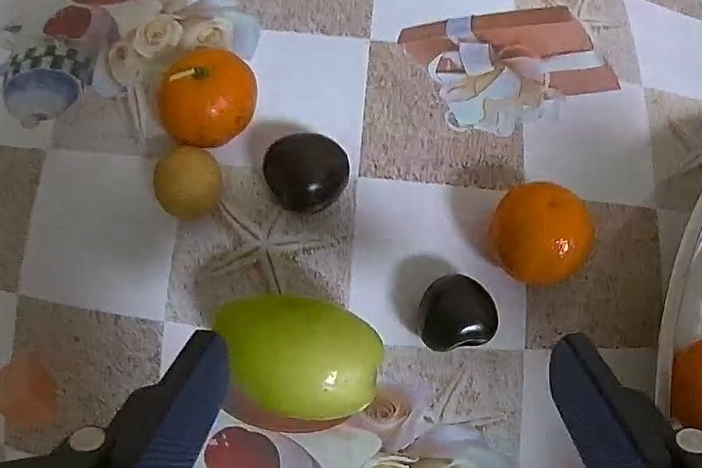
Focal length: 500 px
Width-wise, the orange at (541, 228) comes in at 4 centimeters.
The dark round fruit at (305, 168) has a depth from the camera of 17 centimeters.
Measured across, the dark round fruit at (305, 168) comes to 3 centimeters.
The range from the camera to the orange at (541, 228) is 16 centimeters.
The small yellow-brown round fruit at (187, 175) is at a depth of 16 centimeters.
